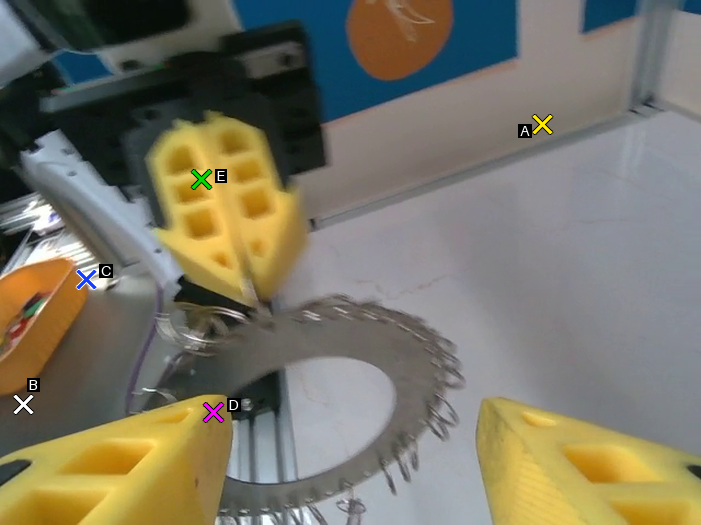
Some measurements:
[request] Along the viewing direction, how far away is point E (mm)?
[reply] 146 millimetres.
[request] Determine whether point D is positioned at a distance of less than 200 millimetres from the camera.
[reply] Yes.
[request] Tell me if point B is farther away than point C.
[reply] No.
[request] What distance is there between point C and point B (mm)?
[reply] 257 millimetres.
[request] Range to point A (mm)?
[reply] 805 millimetres.
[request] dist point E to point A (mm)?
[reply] 813 millimetres.
